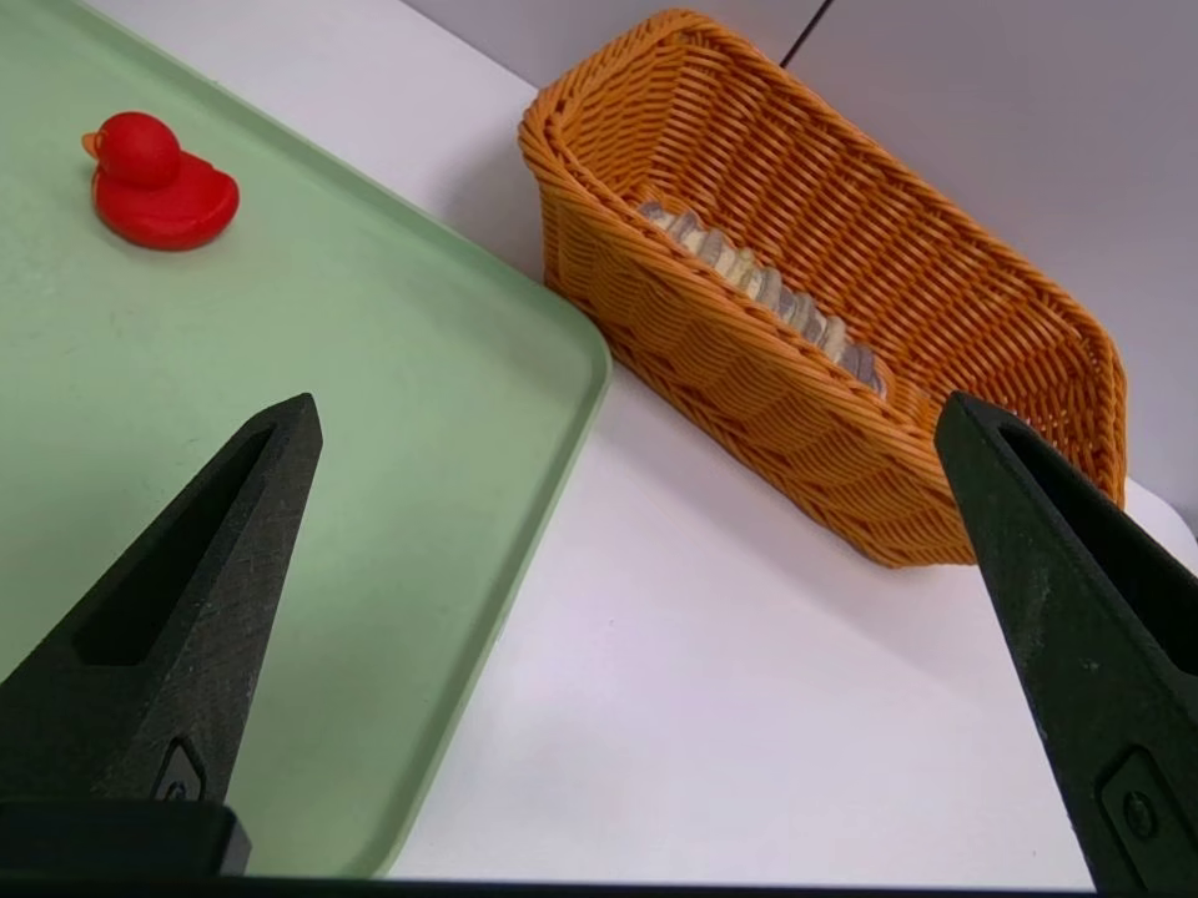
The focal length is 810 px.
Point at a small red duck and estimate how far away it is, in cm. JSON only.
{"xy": [164, 197], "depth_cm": 29.5}
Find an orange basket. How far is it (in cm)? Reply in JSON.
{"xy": [674, 122], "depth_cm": 43.5}
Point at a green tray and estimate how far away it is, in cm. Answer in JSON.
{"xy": [14, 366], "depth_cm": 26.3}
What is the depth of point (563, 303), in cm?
36.7
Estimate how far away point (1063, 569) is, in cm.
8.3
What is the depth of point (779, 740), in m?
0.310
